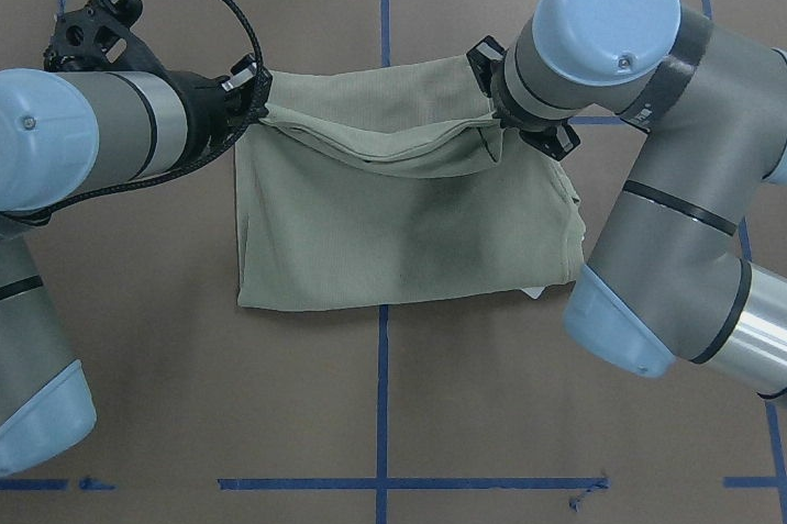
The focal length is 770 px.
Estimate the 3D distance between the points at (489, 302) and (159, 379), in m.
0.35
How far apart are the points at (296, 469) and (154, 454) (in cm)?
14.2
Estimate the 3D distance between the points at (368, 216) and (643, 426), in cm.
35.5
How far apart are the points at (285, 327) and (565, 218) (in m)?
0.32
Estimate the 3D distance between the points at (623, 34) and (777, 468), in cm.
54.4
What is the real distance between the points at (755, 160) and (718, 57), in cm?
6.7
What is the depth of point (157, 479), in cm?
75.8
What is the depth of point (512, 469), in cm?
76.3
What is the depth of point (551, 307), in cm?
82.2
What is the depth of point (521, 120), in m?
0.61
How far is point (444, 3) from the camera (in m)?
0.96
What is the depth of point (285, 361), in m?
0.80
